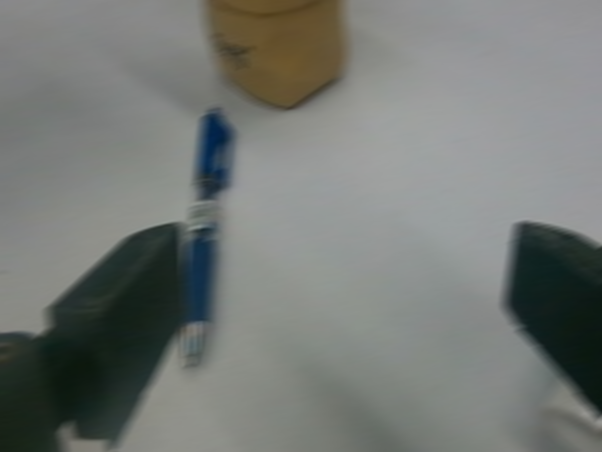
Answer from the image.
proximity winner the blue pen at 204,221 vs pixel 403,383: pixel 403,383
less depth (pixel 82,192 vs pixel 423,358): pixel 423,358
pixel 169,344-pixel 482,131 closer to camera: pixel 169,344
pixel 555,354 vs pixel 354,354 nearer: pixel 555,354
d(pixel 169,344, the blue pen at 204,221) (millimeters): 112
